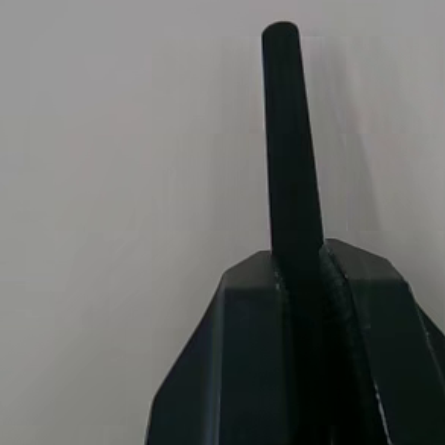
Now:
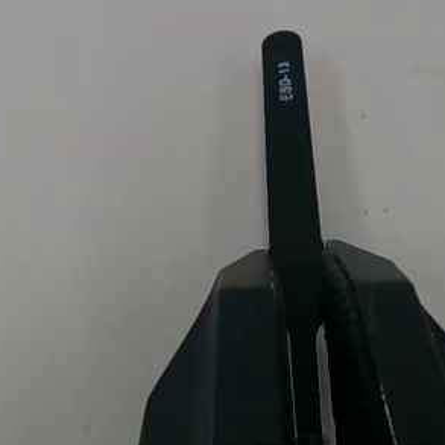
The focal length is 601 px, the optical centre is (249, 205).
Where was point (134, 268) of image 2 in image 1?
[420, 254]
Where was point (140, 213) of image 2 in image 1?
[416, 198]
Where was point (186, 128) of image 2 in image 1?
out of view
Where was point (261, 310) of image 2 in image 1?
on the gripper
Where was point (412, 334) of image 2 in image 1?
on the gripper
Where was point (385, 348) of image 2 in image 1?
on the gripper
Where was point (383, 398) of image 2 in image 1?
on the gripper
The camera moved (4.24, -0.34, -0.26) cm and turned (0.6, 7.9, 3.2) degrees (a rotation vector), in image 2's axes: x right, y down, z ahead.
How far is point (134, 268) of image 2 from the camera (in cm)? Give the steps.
Match in image 1: (420, 254)
Lens distortion: small
Without the rotation = (420, 254) rotated by (-0.6, -7.9, -3.2) degrees = (336, 252)
Parallax in x = 336 - 134 = 202 px
Pixels from centre = 336 - 249 = 87 px
Depth = (focal length * move right - pixels from centre * move ahead) / parallax = (601 * 4.24 - 87 * (-0.26)) / 202 = (2548.24 - (-22.62)) / 202 = 2570.86 / 202 = 12.7 cm
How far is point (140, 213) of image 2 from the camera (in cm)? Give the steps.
Match in image 1: (416, 198)
Lens distortion: small
Without the rotation = (416, 198) rotated by (-0.6, -7.9, -3.2) degrees = (329, 198)
Parallax in x = 329 - 140 = 189 px
Pixels from centre = 329 - 249 = 80 px
Depth = (focal length * move right - pixels from centre * move ahead) / parallax = (601 * 4.24 - 80 * (-0.26)) / 189 = (2548.24 - (-20.8)) / 189 = 2569.04 / 189 = 13.6 cm
